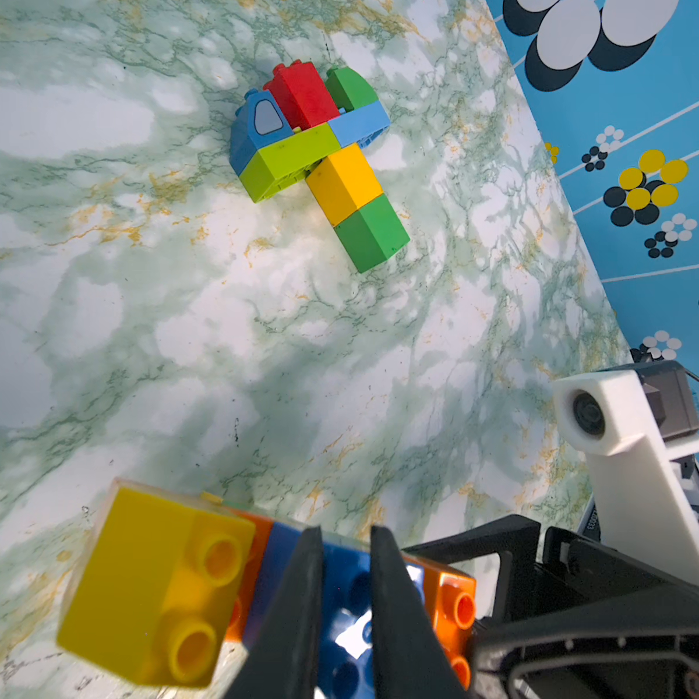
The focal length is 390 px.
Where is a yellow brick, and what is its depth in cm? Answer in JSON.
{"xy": [158, 576], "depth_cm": 8.7}
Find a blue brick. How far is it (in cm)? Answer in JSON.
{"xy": [258, 112], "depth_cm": 23.5}
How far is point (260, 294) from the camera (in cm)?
24.8
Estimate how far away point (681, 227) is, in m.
0.523
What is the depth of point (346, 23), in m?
0.348
